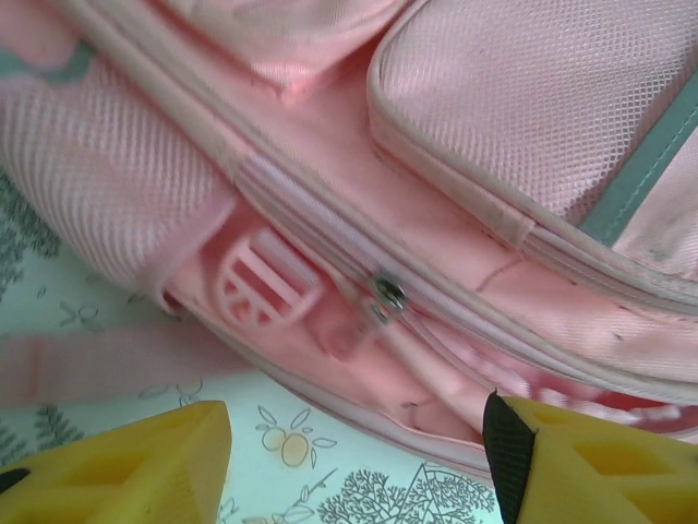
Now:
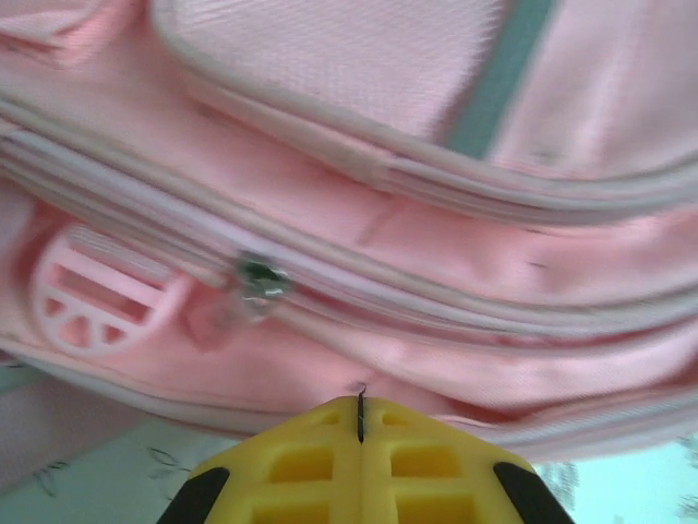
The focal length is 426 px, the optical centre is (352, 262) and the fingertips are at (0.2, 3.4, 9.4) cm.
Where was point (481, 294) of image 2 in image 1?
[562, 346]
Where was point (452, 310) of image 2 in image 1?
[538, 353]
